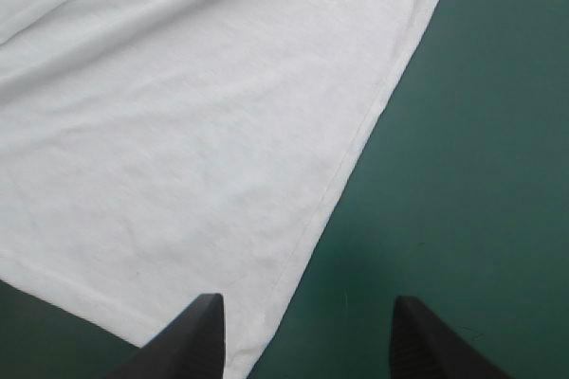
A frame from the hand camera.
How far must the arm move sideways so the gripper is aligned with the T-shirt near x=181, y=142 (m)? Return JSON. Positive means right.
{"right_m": -0.080}
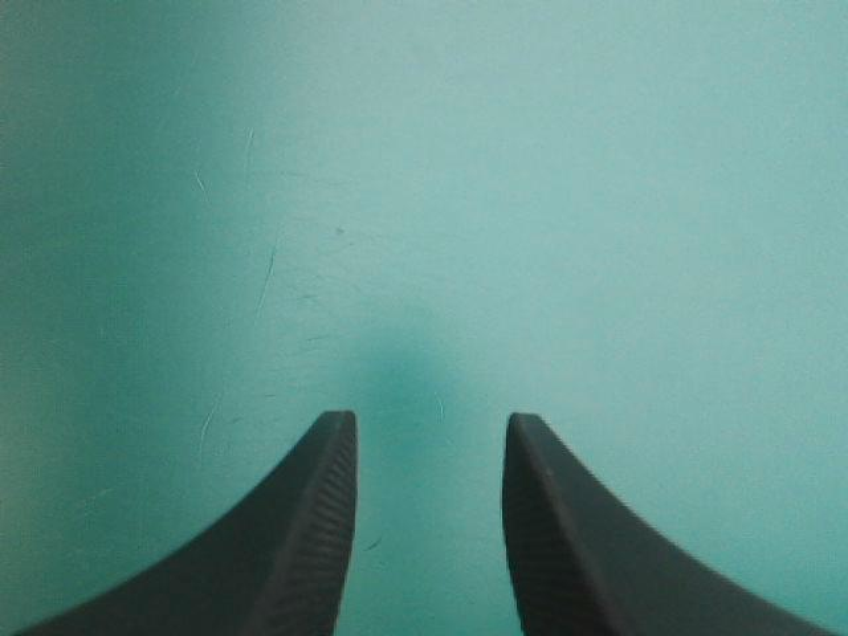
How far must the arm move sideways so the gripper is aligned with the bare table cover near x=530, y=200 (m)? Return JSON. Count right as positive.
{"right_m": 0.055}
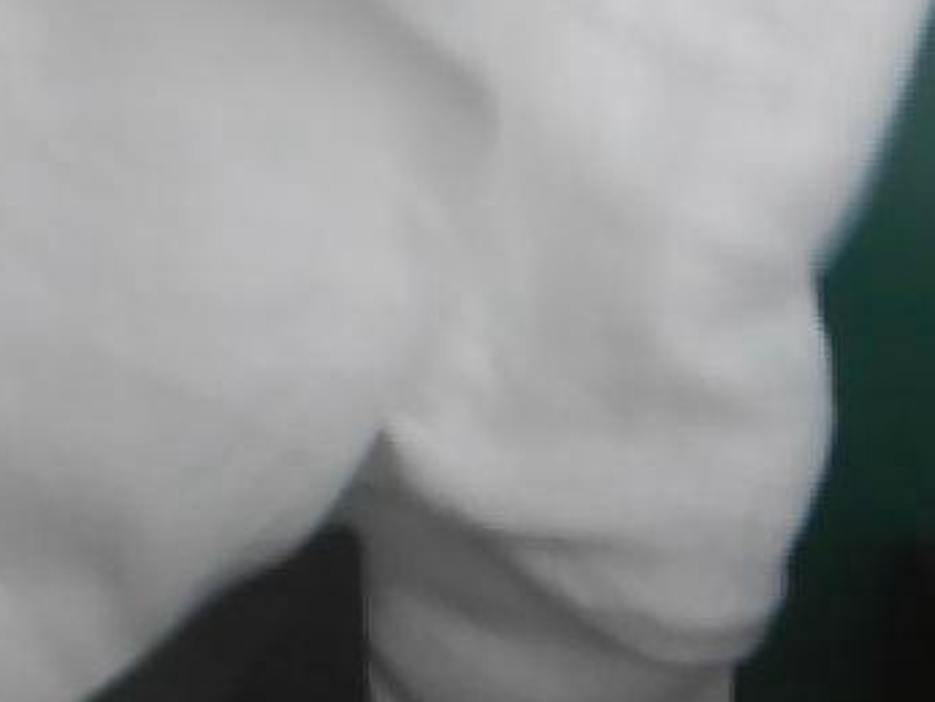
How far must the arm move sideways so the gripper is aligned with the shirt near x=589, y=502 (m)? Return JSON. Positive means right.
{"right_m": -0.003}
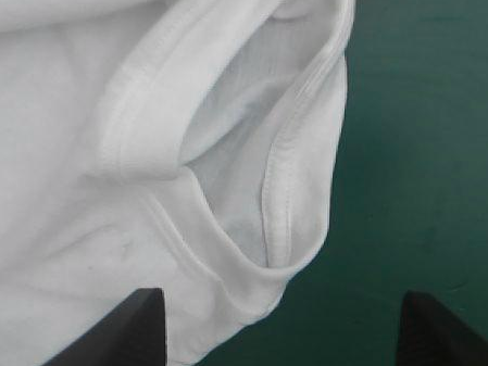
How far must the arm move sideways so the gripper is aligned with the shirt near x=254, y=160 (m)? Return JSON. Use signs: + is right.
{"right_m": -0.009}
